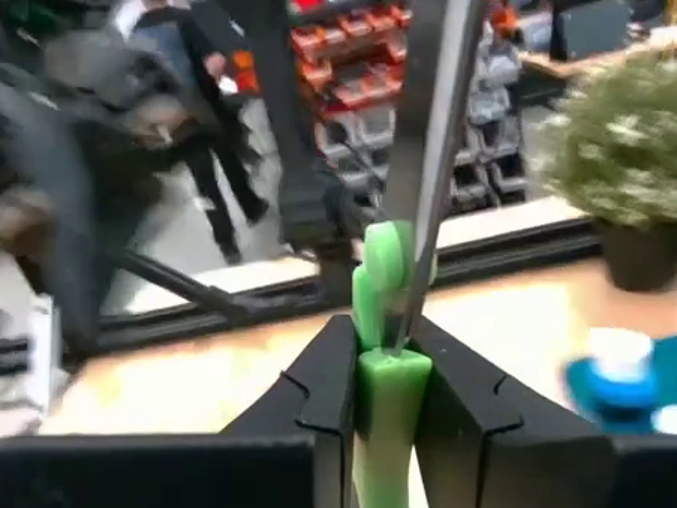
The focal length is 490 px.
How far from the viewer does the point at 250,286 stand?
0.687 meters

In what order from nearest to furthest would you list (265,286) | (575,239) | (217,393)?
(217,393)
(575,239)
(265,286)

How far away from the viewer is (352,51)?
203.3cm

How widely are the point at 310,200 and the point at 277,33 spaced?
172 millimetres

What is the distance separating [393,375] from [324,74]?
214.9cm

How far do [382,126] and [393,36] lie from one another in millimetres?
362

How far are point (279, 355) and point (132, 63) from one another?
16.26 inches

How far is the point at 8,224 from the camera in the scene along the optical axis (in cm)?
19.0

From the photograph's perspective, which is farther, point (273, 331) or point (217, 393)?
point (273, 331)

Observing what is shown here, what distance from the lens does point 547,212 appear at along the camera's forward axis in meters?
0.657

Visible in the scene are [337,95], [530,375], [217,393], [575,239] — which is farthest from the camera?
[337,95]

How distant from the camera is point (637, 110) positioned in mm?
386

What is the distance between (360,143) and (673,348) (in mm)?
1915

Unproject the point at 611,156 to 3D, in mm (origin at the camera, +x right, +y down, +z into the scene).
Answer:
(222, -79, 396)

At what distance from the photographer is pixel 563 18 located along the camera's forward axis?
1826 millimetres

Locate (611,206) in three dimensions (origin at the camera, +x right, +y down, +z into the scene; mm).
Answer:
(224, -39, 401)

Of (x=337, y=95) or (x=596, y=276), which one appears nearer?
(x=596, y=276)

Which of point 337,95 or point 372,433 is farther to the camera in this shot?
point 337,95

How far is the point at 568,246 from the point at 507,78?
157.9 cm

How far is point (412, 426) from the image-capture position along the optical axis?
88 millimetres

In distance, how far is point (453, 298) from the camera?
0.553 meters

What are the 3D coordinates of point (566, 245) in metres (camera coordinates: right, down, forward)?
(0.258, -0.010, 0.552)

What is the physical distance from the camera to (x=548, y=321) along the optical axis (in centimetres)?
47.6
